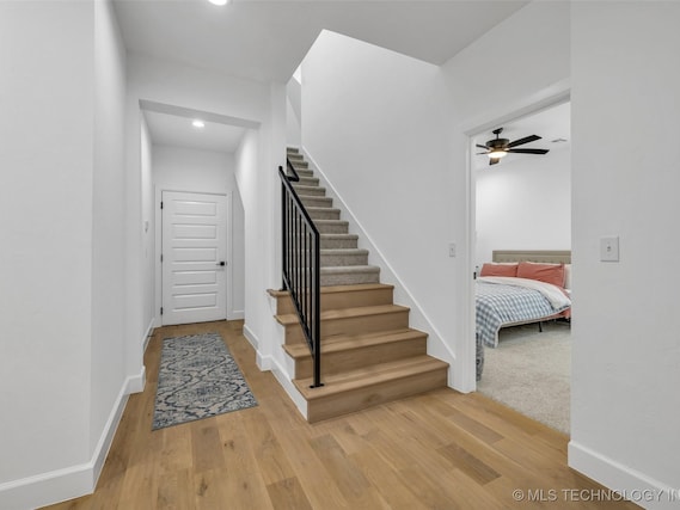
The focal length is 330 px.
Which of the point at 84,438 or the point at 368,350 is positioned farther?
the point at 368,350

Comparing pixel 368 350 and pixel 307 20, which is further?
pixel 368 350

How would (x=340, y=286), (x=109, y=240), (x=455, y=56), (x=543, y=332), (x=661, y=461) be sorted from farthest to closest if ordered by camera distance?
1. (x=543, y=332)
2. (x=340, y=286)
3. (x=455, y=56)
4. (x=109, y=240)
5. (x=661, y=461)

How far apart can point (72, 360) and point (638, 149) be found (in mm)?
2631

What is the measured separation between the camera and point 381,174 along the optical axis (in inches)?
131

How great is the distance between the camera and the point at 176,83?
2.61 metres

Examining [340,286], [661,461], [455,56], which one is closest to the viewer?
[661,461]

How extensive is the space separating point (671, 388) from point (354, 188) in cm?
312

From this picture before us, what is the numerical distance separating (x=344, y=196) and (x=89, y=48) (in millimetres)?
2803

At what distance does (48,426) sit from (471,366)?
2470 mm

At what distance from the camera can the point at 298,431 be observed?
1967 millimetres

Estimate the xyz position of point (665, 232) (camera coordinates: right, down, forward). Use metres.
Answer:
(1.31, -0.09, 1.28)

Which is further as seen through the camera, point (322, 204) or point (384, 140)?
point (322, 204)

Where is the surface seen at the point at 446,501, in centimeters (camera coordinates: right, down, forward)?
(46, 107, 141)

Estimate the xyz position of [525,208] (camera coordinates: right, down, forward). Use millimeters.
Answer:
(3279, -823, 5678)

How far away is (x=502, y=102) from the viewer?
2.08m

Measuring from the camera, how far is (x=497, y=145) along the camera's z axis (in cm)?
403

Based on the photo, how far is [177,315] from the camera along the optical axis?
15.7 ft

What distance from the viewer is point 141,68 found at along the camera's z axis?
8.20 feet

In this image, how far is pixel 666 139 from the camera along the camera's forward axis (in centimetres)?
127

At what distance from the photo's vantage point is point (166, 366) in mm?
3076

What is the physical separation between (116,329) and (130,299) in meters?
0.45

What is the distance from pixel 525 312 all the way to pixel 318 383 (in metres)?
2.75
